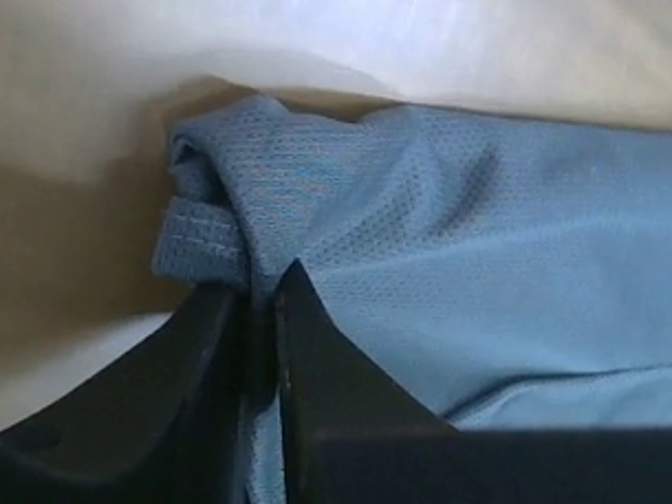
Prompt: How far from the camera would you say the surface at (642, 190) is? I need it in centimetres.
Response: Looks like 19 cm.

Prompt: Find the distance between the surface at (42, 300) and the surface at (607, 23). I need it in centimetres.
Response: Somewhere around 12 cm.

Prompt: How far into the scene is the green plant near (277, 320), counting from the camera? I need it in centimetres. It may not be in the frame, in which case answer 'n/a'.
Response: n/a

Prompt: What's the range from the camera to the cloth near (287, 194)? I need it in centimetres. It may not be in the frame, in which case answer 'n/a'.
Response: Its depth is about 14 cm.

